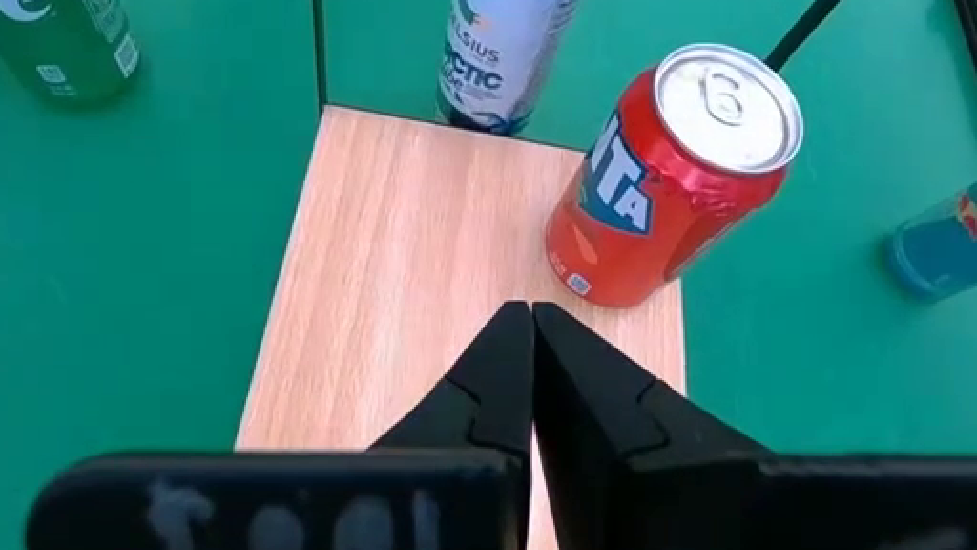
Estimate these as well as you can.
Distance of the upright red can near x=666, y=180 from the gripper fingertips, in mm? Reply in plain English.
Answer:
The distance separating the upright red can near x=666, y=180 from the fingertips is 117 millimetres.
